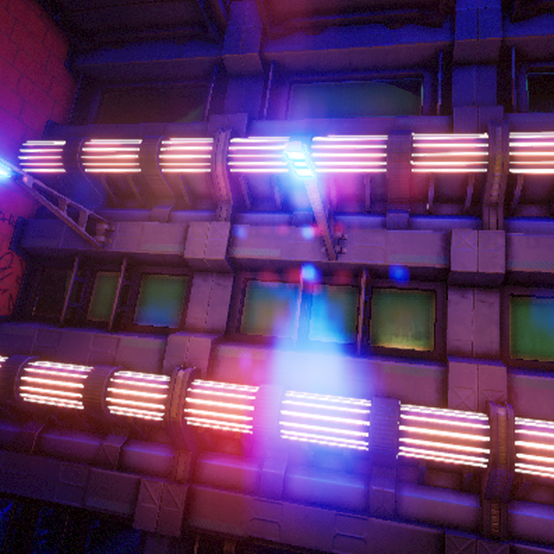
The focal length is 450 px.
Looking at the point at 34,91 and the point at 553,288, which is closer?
the point at 553,288

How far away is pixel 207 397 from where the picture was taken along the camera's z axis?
767 centimetres

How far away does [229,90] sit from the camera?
1023 cm

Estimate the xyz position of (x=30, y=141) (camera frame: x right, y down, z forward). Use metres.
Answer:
(-5.50, -3.08, 10.28)

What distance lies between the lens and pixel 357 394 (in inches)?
296

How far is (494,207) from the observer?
299 inches

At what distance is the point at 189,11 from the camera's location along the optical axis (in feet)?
32.4

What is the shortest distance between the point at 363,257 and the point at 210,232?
3.05m

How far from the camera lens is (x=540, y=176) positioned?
23.8 feet

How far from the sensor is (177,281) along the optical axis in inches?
384

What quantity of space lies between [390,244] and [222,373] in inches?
150

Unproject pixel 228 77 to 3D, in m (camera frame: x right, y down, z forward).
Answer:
(-1.14, -4.79, 10.48)

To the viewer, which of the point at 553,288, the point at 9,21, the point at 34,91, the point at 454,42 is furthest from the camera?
the point at 34,91

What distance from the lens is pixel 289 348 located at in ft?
27.3

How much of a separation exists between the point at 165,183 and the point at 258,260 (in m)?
2.71

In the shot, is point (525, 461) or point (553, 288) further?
point (553, 288)

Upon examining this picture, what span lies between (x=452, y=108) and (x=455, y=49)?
1.17 metres

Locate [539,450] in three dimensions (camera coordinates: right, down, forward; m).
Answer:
(3.67, 2.39, 6.13)

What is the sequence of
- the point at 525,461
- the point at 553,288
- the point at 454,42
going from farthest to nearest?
the point at 454,42, the point at 553,288, the point at 525,461

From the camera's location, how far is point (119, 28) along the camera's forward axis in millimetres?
10684

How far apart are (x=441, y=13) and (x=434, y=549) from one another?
9.39 metres

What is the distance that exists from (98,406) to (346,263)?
5.02m

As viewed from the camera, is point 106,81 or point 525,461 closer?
point 525,461
